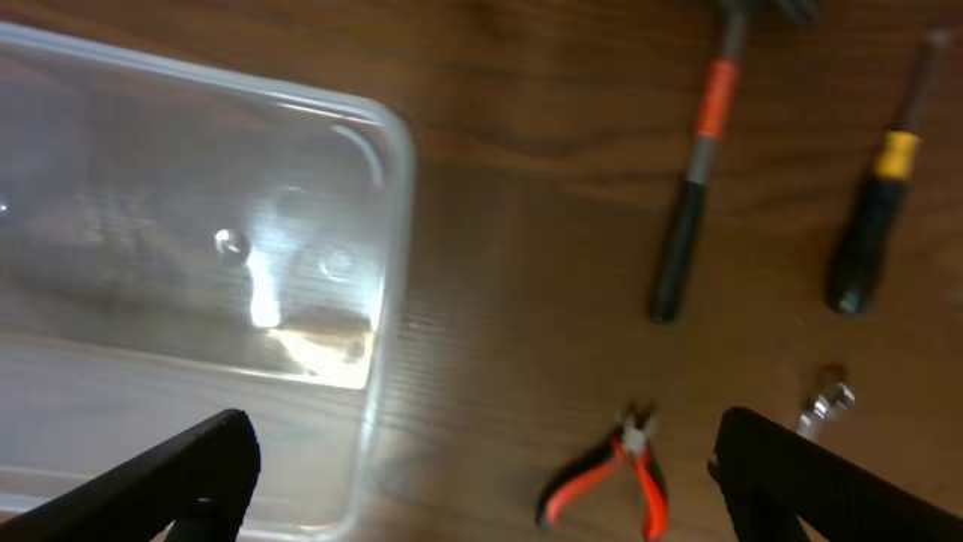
**Question:** Which of the pliers located at 626,446 and the hammer located at 680,255 is the closer one to the gripper's fingertips?
**Answer:** hammer

**Question:** Compare the container located at 205,185 and the screwdriver located at 861,253: which one is farther from the gripper's fingertips?
**Answer:** screwdriver

